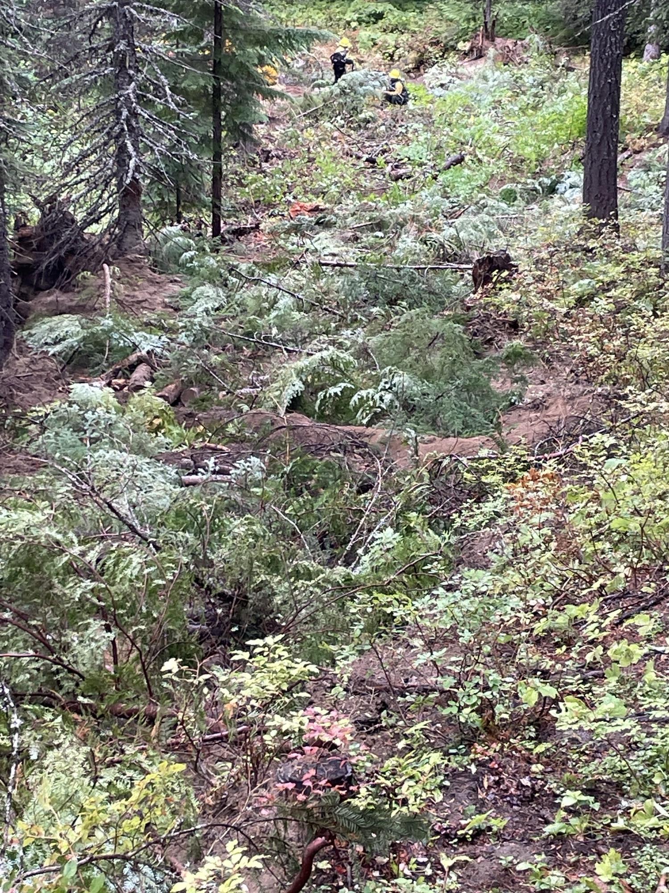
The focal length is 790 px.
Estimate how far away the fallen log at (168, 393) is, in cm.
904.7
